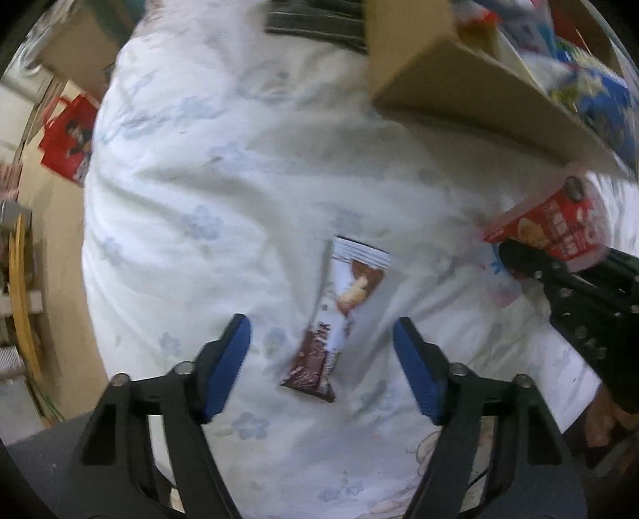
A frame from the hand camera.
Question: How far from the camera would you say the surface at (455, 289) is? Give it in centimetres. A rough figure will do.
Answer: 13 centimetres

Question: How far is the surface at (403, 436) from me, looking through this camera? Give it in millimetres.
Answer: 119 millimetres

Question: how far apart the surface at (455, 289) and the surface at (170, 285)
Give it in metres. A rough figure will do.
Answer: 0.17 metres

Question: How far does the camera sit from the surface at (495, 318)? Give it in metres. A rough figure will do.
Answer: 0.13 metres

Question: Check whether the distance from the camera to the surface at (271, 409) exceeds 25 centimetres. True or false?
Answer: False

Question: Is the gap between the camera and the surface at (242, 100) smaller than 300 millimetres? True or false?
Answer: True

